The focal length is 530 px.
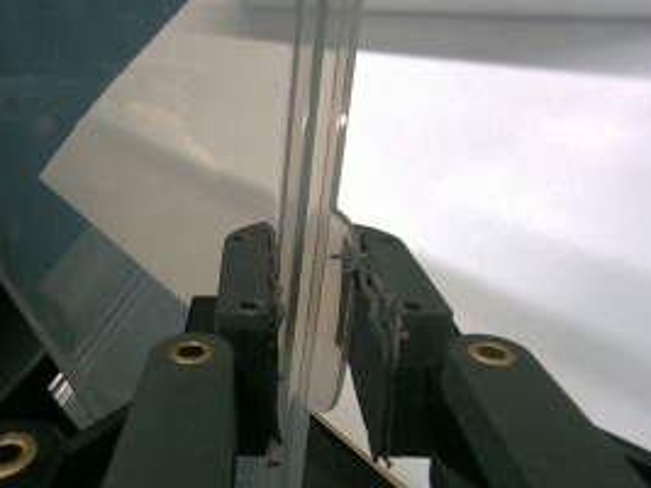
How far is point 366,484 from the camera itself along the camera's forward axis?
6.29 inches

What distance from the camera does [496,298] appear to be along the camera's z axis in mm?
173

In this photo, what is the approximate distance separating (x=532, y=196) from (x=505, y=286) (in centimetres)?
3.5

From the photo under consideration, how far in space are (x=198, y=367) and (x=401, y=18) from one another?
0.248 m

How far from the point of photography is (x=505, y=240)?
0.598 ft

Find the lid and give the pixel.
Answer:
[320,67]

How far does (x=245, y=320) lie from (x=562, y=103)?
0.168 metres

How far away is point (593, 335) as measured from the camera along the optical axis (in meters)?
0.156

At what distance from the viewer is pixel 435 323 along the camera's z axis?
80mm

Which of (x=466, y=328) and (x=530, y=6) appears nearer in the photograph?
(x=466, y=328)

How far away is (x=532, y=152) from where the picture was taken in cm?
19.6

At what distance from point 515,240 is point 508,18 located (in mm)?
109

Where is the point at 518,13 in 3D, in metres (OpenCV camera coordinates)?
(0.079, -0.096, 0.227)

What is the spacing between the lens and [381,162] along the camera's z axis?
0.743ft

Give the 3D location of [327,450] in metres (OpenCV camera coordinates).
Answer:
(0.000, 0.065, 0.171)

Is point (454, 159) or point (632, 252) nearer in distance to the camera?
point (632, 252)

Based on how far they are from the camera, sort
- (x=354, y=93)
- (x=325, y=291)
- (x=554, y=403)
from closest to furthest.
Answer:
1. (x=554, y=403)
2. (x=325, y=291)
3. (x=354, y=93)

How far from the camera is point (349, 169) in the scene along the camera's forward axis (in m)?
0.233
